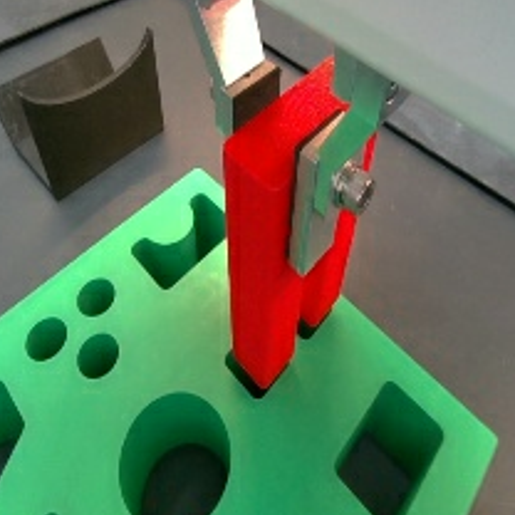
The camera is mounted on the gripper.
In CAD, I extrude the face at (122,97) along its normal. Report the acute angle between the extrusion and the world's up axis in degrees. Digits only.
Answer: 89
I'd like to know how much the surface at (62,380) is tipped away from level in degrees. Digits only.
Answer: 1
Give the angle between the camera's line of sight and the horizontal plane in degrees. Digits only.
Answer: 46
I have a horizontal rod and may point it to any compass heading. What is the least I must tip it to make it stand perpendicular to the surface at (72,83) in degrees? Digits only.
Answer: 59
